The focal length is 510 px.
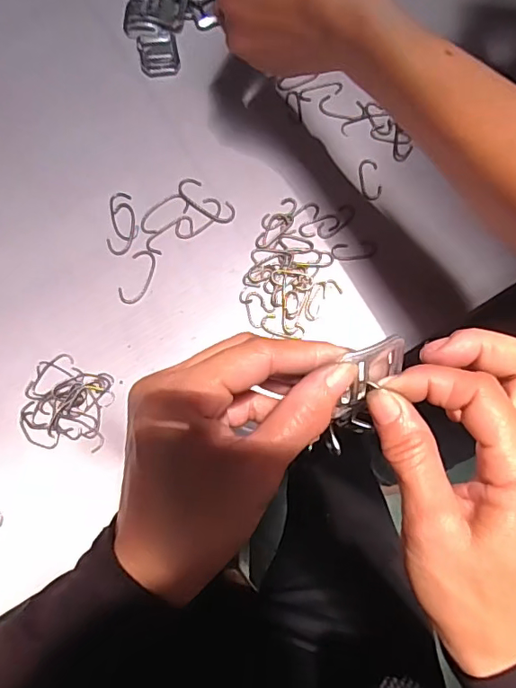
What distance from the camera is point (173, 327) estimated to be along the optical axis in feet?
1.17

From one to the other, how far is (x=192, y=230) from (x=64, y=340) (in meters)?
0.12

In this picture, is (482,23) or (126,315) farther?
(482,23)

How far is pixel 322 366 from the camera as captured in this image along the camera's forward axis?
20.1cm

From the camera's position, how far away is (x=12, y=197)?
0.38 meters

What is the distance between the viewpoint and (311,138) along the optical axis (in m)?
0.39

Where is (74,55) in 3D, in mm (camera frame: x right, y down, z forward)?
(-145, -228, 399)

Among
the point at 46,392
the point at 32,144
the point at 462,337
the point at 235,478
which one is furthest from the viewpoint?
the point at 32,144

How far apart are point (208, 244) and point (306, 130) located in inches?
4.73

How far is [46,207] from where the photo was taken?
376 mm

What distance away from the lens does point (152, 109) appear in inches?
15.39

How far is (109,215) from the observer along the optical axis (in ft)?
1.22

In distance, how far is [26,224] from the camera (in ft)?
1.22

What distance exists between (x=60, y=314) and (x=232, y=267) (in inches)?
4.97

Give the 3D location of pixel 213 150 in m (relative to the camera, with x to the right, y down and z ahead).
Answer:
(-0.034, -0.147, 0.385)

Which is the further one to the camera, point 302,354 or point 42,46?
point 42,46

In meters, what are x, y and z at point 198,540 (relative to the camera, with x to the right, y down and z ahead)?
(-0.022, 0.072, 0.185)

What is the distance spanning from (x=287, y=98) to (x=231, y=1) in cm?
12.0

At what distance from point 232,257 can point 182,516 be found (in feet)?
0.73

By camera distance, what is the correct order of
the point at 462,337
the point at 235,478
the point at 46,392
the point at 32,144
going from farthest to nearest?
the point at 32,144 → the point at 46,392 → the point at 462,337 → the point at 235,478

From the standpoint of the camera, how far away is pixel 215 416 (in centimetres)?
18.8
